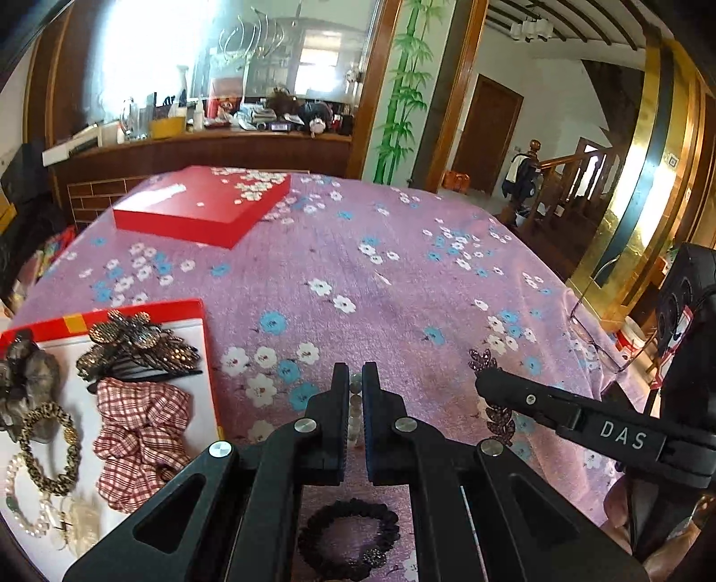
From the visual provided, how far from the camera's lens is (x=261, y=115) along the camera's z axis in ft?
2.007

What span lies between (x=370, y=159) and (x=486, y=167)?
416.2 cm

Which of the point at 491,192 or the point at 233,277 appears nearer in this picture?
the point at 233,277

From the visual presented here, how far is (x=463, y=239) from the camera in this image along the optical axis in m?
0.467

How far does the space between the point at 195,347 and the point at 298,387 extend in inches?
3.46

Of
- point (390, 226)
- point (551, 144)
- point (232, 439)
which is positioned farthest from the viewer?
point (551, 144)

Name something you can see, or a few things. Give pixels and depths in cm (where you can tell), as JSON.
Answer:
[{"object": "rhinestone flower clip", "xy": [134, 344], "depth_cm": 13.0}, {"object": "hair clip", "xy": [500, 425], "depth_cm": 19.4}, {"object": "red lid", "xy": [202, 206], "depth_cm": 31.9}, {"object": "plaid scrunchie", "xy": [138, 438], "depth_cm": 10.2}, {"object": "pale bead bracelet", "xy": [355, 404]}, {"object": "black bead bracelet", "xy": [349, 537]}]

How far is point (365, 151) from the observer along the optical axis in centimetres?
70.8

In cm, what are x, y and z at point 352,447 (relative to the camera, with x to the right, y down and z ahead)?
(-0.2, 9.7, 16.2)

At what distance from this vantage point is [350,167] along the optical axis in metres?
0.730

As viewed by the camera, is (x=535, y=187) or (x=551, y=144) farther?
(x=551, y=144)

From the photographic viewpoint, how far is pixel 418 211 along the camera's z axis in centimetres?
54.4

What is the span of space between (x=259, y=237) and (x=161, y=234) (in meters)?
0.147

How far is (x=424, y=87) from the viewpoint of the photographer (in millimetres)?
689

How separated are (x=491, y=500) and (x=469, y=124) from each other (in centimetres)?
482.6

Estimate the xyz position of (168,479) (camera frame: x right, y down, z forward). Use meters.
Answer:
(-0.096, 0.092, 0.094)

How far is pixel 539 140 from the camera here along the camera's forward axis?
3410mm

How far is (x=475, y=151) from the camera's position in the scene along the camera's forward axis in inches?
147.70
